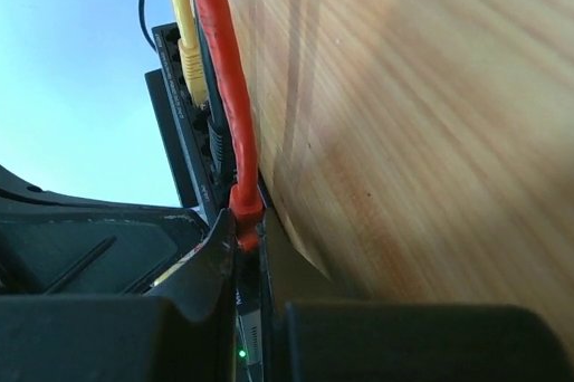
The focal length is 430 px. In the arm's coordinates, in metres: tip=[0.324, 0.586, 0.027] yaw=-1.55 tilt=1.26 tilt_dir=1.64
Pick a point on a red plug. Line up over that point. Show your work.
Red plug: pixel (246, 208)
Spot straight below the gripper: (285, 201)
Error right in the image: about 0.006 m (measured parallel to the ground, though from here the point appears left of the landing spot)
Error up in the image: about 0.013 m
Image right, in the arm's axes = (cos(yaw), sin(yaw)) = (cos(-1.55), sin(-1.55)) = (0.021, -1.000)
Image up, in the arm's axes = (-sin(yaw), cos(yaw)) = (1.000, 0.021)
Move = error right * image right + error up * image up = 0.006 * (0.021, -1.000) + 0.013 * (1.000, 0.021) = (0.013, -0.006) m
New position = tip + move = (0.324, 0.586) + (0.013, -0.006) = (0.337, 0.580) m
Distance to move = sqrt(0.013^2 + (-0.006)^2) = 0.014 m
Already lined up (within 0.02 m)? 0.014 < 0.02, so yes
